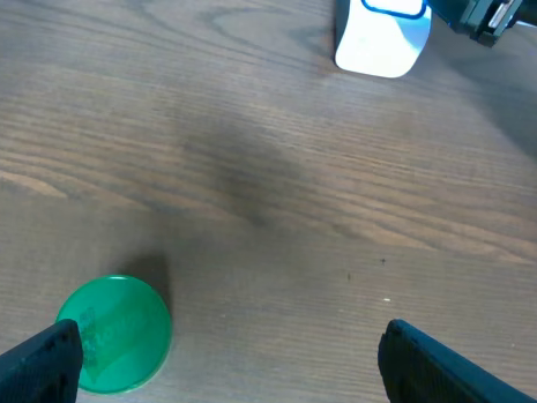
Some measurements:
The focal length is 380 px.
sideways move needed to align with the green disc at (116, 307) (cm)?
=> Left: 6.3cm
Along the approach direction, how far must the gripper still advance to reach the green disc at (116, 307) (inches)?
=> Approx. 3.7in
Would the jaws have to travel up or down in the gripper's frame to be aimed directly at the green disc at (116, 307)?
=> Down
